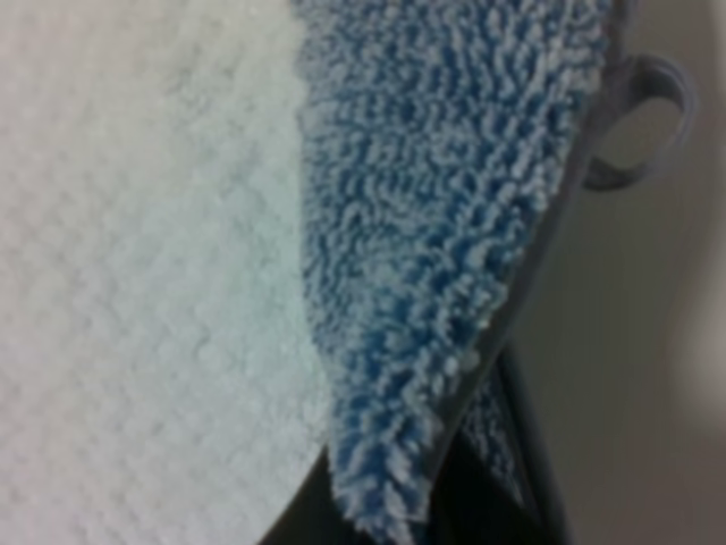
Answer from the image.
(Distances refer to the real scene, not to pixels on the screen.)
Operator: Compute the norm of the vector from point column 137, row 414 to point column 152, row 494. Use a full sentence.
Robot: The distance separating point column 137, row 414 and point column 152, row 494 is roughly 3.3cm.
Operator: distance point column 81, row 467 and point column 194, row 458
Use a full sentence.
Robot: As the crow flies, point column 81, row 467 to point column 194, row 458 is 2.3cm.
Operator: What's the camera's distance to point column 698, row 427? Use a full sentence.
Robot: The range from the camera to point column 698, row 427 is 14.0cm.
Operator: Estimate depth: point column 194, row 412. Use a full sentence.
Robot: Looking through the camera, point column 194, row 412 is about 13.0cm away.
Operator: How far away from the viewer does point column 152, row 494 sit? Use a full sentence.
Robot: In camera coordinates, point column 152, row 494 has a depth of 10.1cm.
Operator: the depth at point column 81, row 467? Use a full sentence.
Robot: Measured from the camera, point column 81, row 467 is 13.5cm away.
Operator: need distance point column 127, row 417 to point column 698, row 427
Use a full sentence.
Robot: From point column 127, row 417 to point column 698, row 427 it is 11.1cm.
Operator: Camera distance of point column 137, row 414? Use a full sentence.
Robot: Seen from the camera, point column 137, row 414 lies at a depth of 13.1cm.
